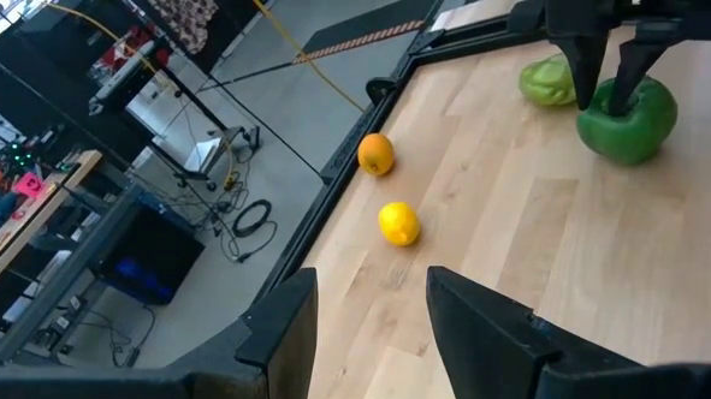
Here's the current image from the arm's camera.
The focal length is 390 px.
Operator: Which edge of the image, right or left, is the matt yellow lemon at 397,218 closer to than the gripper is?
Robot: right
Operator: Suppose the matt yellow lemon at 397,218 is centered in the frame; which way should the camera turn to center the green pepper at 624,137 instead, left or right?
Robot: right
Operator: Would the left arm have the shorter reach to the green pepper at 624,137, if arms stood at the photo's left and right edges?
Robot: no
